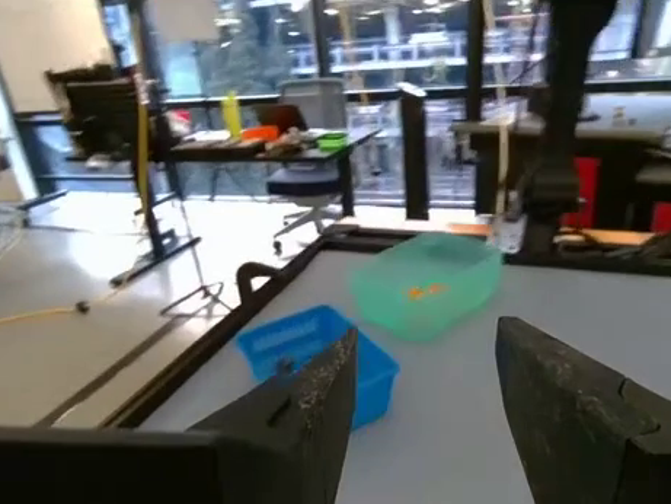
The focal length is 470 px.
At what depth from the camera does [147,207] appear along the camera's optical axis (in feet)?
9.593

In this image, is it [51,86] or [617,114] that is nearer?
[617,114]

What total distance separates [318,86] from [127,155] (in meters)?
1.241

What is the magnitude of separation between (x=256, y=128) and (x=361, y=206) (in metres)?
1.064

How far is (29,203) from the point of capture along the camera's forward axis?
13.617 feet

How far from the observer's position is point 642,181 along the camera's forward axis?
920 mm

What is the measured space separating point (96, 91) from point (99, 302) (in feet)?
3.613

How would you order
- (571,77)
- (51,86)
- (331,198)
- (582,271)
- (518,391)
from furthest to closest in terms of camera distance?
1. (331,198)
2. (51,86)
3. (582,271)
4. (571,77)
5. (518,391)

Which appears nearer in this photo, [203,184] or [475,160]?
[475,160]

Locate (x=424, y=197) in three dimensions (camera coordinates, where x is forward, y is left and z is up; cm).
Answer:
(232.8, -44.6, 27.2)

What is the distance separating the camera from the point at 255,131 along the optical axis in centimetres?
249.3

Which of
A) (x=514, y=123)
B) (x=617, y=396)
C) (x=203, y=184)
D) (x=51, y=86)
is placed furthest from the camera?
(x=203, y=184)

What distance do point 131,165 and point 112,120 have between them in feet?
0.852

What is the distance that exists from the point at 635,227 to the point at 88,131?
241.7 centimetres

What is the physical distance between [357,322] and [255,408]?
541 millimetres

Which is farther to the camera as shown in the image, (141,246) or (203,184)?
(203,184)

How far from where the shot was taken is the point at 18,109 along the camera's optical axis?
3962mm

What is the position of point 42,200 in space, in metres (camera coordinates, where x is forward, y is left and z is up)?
(4.171, 2.463, 0.436)

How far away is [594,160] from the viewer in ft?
3.148

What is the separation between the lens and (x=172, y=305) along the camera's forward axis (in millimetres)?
2558

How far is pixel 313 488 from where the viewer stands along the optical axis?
66 mm

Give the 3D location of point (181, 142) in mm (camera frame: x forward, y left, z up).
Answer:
(2542, 802, 575)

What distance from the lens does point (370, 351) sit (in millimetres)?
457
